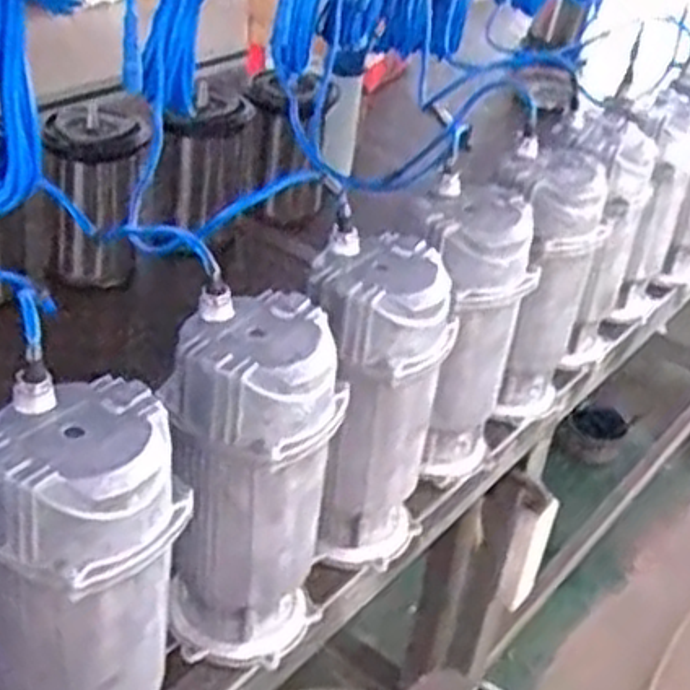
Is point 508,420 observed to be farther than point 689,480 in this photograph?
No

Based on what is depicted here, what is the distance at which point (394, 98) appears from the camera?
2.17m

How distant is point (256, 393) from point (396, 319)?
0.540 feet

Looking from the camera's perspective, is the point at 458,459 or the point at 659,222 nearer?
the point at 458,459

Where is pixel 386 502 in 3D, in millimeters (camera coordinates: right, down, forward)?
(38, 145, 991)

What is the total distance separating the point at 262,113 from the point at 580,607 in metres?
1.20

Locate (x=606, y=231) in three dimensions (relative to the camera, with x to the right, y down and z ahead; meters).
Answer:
(0.287, -0.125, 1.163)

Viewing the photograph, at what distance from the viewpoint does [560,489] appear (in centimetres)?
265.0

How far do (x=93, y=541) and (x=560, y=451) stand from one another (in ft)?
6.98

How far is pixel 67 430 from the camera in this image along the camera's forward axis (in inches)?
26.45

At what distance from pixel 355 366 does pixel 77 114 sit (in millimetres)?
658

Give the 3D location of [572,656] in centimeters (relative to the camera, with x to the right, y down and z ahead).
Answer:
(42.4, 58.2, 203.9)

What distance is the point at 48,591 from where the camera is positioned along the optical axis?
648 mm

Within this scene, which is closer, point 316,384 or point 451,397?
point 316,384

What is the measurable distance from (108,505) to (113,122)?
0.79 meters

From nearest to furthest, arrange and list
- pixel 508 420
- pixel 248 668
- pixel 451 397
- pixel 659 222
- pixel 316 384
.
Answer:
pixel 316 384 < pixel 248 668 < pixel 451 397 < pixel 508 420 < pixel 659 222

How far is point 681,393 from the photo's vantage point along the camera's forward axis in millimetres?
2657

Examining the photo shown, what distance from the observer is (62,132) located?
130.1cm

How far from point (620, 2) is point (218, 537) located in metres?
1.92

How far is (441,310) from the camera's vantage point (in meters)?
0.90

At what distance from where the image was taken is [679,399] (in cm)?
263.5

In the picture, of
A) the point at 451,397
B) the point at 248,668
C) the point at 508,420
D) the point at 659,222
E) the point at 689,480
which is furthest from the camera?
the point at 689,480

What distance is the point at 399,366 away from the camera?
0.89 meters
